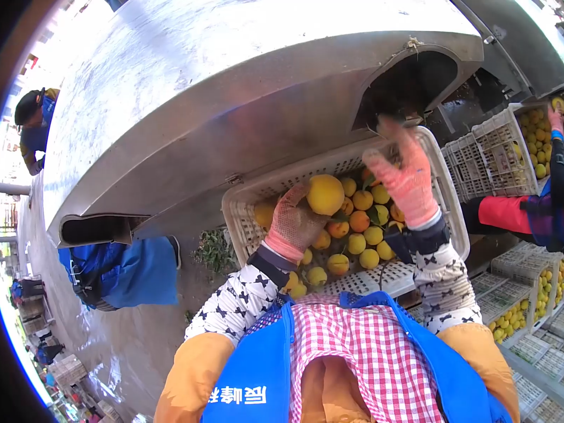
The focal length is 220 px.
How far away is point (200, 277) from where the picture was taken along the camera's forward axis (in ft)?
5.043

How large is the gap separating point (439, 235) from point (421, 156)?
0.379 ft

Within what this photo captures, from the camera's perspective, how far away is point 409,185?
0.788 ft

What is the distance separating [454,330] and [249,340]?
264mm

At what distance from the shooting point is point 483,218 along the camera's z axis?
62.1 cm

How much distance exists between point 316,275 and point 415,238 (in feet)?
1.328

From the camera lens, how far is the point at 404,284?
41.6cm

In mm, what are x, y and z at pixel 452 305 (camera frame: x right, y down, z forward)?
(262, 151, 237)

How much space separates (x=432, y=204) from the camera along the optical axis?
25.2 centimetres

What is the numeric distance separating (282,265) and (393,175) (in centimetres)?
21.3

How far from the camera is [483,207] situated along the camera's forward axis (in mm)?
619

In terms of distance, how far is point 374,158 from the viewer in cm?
25.5

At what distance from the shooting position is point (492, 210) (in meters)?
0.567

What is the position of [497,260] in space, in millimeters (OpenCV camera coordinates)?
(1594, 374, 988)

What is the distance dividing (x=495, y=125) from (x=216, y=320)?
1.038 m

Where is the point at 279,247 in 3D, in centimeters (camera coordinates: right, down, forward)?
(-0.4, 5.5, 32.8)

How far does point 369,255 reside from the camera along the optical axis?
2.035ft

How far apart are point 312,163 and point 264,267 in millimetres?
249
